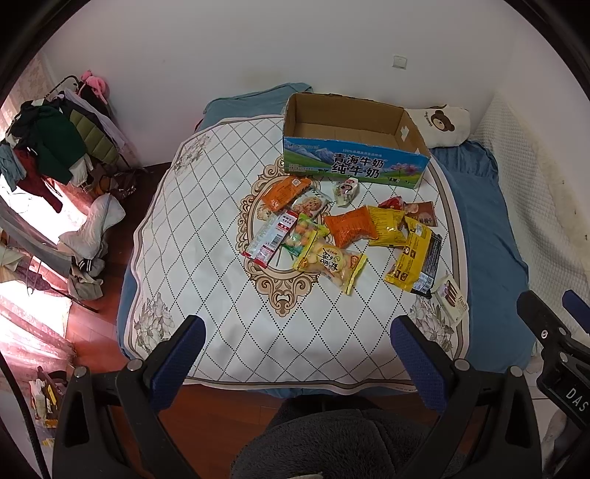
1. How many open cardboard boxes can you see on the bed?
There is one open cardboard box on the bed.
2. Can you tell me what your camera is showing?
It shows a bedroom with a patterned cloth spread over a bed, a cardboard box and colourful snack packets on top, and clothes hanging on a rack to the left.
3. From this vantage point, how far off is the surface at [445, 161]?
Around 0.919 meters.
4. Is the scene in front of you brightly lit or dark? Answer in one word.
Bright
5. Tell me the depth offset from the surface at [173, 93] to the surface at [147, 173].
Around 0.586 meters.
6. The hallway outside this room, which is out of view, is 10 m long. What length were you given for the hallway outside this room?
10 m long
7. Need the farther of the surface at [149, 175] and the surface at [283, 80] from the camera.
The surface at [149, 175].
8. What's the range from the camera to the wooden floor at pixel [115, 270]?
Around 1.270 meters.
